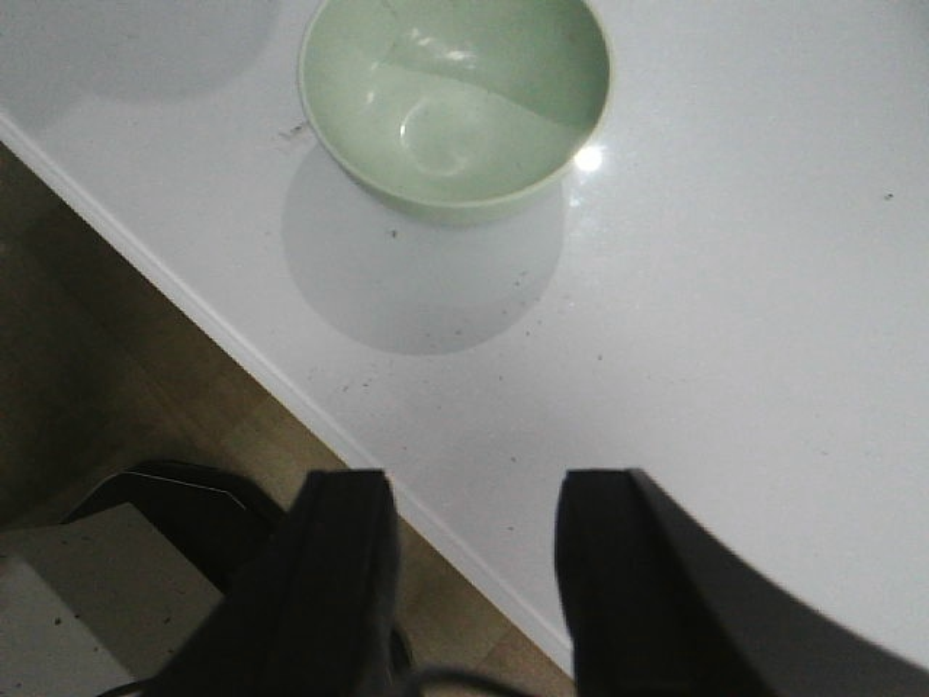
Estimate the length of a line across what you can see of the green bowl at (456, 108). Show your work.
Actual size: about 12.0 cm
Opposite edges: (307, 111), (603, 111)
Size in the image = 603 - 307 = 296 px
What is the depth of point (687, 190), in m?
0.36
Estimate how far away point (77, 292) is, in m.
1.20
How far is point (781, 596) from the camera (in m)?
0.08
